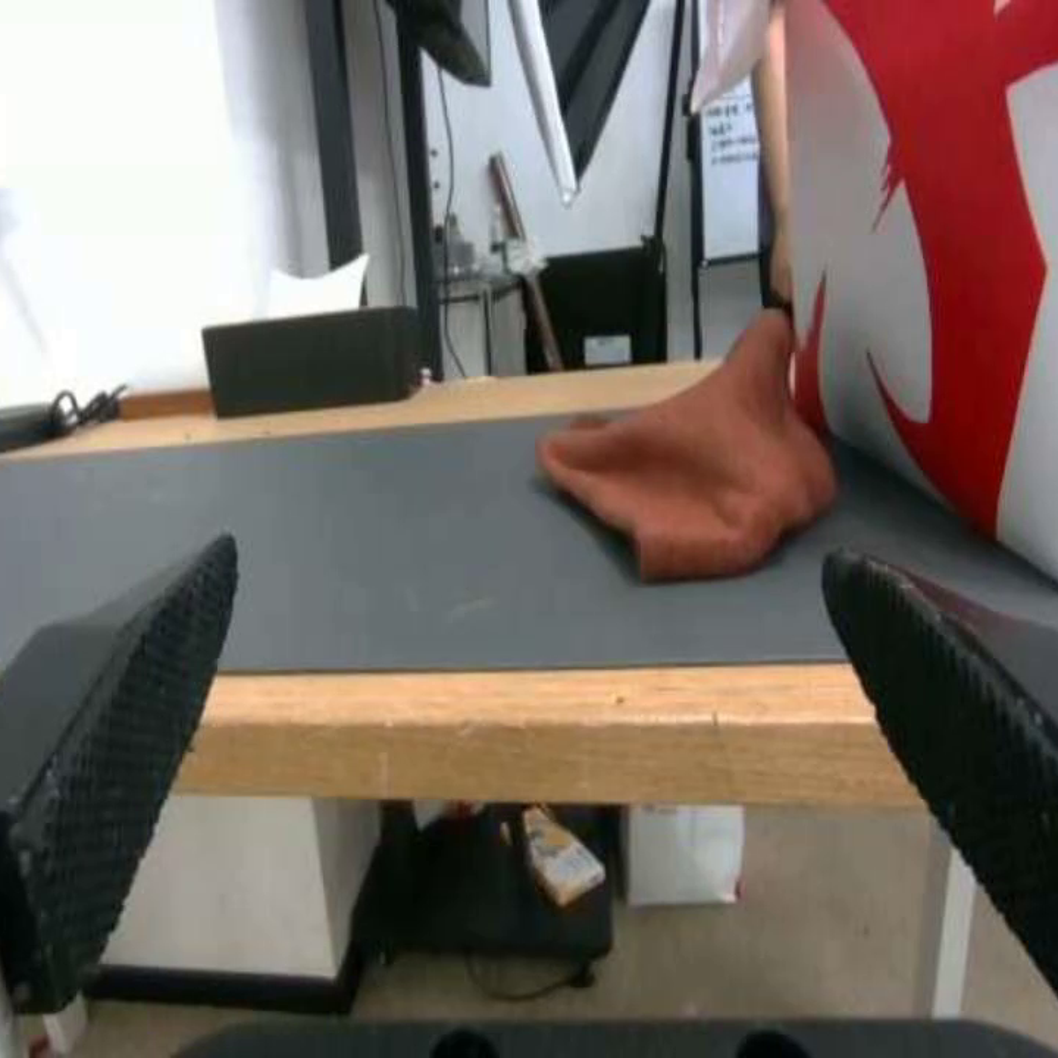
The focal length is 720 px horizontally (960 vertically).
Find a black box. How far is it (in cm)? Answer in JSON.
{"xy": [340, 357], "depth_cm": 79.9}
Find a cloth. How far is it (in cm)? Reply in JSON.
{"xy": [711, 472], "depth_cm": 30.7}
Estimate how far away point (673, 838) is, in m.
1.195
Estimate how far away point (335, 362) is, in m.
0.801
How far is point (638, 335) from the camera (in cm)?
273.6
